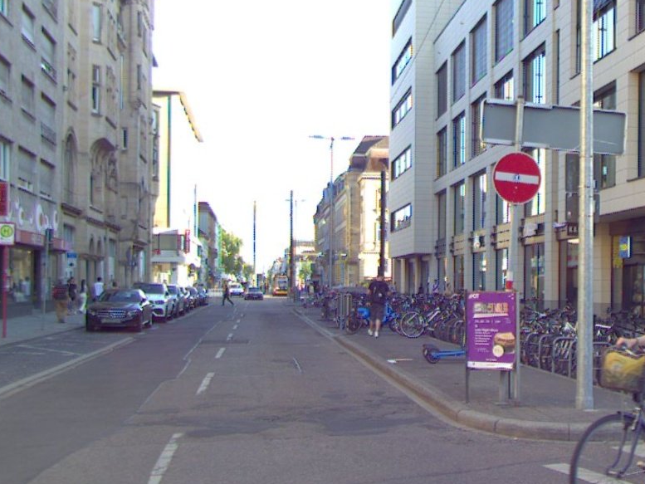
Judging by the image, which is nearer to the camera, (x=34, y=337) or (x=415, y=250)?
(x=34, y=337)

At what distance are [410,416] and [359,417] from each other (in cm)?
60

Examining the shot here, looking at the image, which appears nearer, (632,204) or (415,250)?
(632,204)

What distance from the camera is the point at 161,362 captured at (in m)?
16.4

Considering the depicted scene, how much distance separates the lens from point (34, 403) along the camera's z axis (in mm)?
11402

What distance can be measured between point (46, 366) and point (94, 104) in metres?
33.8

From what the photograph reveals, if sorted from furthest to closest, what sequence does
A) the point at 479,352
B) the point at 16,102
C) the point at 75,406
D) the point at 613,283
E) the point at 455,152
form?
the point at 455,152, the point at 16,102, the point at 613,283, the point at 75,406, the point at 479,352

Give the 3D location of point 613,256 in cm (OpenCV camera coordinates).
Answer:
(1112, 51, 3025)

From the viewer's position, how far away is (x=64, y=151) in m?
47.0

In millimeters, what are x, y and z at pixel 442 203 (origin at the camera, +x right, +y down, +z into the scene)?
(9208, -2749, 61370)

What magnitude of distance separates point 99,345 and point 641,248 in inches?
712

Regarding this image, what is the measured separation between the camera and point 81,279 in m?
47.0

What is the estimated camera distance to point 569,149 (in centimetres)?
939

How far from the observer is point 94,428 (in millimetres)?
8968

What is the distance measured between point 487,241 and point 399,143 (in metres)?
23.6

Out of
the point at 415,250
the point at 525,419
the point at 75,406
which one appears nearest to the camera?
the point at 525,419

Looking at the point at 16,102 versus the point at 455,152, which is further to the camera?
the point at 455,152

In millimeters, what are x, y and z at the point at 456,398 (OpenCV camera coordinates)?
(1643, 1819, 9757)

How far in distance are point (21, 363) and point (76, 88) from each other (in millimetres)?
33290

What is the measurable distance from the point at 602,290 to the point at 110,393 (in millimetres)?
22878

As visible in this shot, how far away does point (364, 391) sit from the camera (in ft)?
37.6

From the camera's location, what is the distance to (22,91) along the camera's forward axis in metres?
37.2

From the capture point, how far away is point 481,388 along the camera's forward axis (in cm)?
1045
